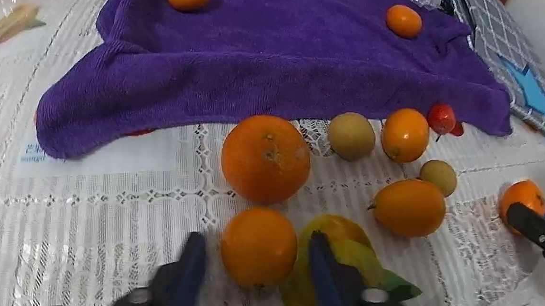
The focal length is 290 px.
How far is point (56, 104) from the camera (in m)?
0.120
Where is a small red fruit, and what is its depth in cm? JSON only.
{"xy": [442, 120], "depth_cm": 18.9}
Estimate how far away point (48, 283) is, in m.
0.100
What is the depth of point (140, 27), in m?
0.163
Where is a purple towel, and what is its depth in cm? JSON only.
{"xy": [291, 36], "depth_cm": 21.6}
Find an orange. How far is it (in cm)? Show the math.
Position in the image: (265, 154)
Opposite edges: (235, 126), (295, 192)
Apparent size = sqrt((295 - 235)^2 + (192 - 126)^2) = 89 px
Real size: about 4.0 cm
Depth = focal length * real size / apparent size = 290 * 4.0 / 89 = 13.0 cm
